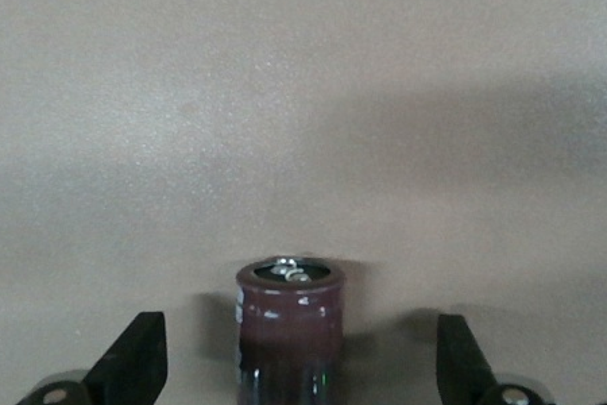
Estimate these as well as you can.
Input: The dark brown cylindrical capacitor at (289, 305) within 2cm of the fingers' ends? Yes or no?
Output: No.
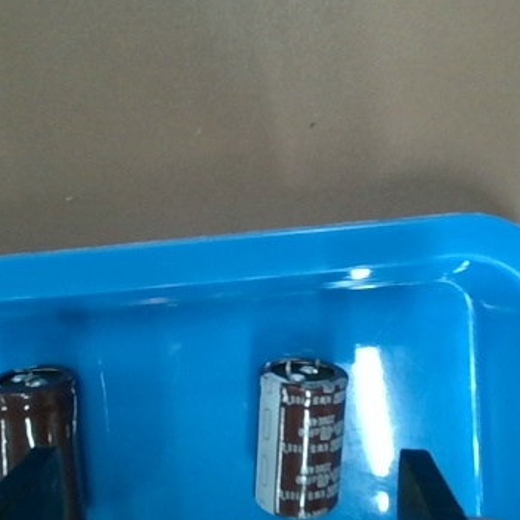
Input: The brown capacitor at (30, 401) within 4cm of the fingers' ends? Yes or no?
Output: No.
